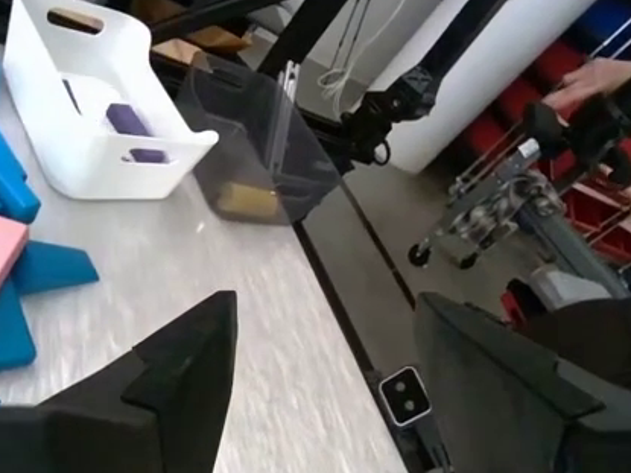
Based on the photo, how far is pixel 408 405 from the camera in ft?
1.488

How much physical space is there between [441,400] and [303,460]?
32.0 centimetres

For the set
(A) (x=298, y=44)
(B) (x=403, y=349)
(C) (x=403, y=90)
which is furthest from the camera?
(B) (x=403, y=349)

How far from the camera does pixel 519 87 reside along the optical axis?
11.243 feet

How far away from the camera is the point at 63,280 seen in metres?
0.334

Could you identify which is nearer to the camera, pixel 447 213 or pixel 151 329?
pixel 151 329

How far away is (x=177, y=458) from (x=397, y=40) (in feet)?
12.405

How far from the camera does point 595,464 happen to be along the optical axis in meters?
0.056

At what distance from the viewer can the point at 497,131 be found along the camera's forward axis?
3518 mm

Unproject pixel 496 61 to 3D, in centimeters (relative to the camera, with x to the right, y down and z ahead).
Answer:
(110.5, -107.7, 311.9)

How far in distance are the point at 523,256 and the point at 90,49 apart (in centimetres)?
376.5

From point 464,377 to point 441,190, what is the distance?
3871 millimetres

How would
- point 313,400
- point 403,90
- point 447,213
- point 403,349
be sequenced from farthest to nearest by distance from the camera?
1. point 447,213
2. point 403,349
3. point 403,90
4. point 313,400

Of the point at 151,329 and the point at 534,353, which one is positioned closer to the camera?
the point at 534,353

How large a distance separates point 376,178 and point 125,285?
9.494 ft

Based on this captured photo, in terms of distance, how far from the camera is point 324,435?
0.408m

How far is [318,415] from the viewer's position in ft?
1.371

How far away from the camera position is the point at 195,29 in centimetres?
57.1

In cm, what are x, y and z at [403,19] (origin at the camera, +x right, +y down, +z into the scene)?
(59.9, -149.5, 342.7)

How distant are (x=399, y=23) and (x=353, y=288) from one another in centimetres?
216.3

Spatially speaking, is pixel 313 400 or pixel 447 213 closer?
pixel 313 400

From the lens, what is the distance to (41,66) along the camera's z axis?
37.5 cm

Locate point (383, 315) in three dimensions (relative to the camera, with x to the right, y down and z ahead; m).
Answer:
(0.292, 0.344, 2.186)
